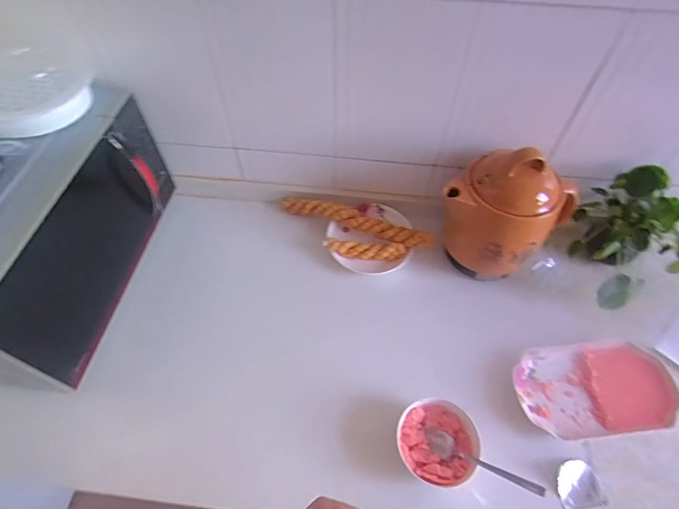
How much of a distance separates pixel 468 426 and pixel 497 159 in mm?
420

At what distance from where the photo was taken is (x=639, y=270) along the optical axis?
0.725 metres

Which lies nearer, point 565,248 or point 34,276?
point 34,276

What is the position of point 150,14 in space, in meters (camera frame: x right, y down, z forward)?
(-0.290, -0.369, 0.623)

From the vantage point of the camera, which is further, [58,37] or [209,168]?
[209,168]

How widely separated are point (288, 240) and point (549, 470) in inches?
23.54

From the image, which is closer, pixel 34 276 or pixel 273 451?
pixel 34 276

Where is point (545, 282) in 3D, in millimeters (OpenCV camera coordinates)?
(431, 59, 847)

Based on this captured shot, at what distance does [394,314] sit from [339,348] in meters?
0.127

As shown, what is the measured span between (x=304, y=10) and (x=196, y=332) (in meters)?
0.574

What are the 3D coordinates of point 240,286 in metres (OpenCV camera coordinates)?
(-0.197, 0.064, 0.805)

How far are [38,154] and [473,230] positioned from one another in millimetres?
684

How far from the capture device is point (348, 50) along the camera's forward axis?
0.625 m

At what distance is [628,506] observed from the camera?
0.587 metres

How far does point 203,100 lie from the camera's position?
0.733m

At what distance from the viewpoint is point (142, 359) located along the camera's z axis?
71.3cm

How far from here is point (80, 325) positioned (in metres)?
0.665

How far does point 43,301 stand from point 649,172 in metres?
1.042

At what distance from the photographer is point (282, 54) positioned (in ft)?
2.130

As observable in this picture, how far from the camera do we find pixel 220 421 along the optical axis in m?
0.735

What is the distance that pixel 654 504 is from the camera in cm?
59.3
